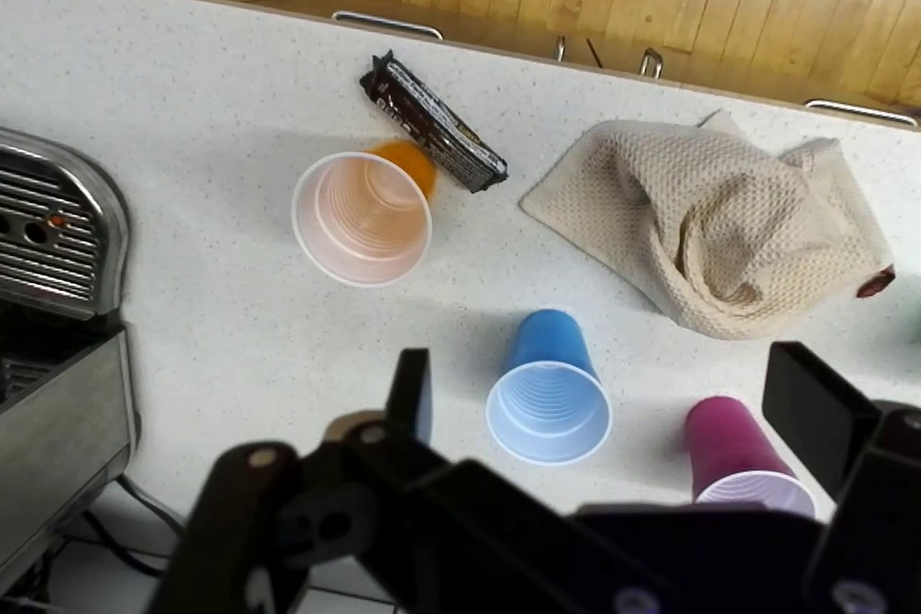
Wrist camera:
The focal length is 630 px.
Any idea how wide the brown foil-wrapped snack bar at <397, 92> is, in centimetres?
3.4 centimetres
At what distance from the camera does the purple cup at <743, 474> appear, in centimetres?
47.3 centimetres
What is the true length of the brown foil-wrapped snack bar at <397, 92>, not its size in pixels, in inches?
4.8 inches
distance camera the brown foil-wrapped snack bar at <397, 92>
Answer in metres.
0.453 metres
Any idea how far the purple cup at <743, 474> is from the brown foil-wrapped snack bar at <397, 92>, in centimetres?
38.3 centimetres
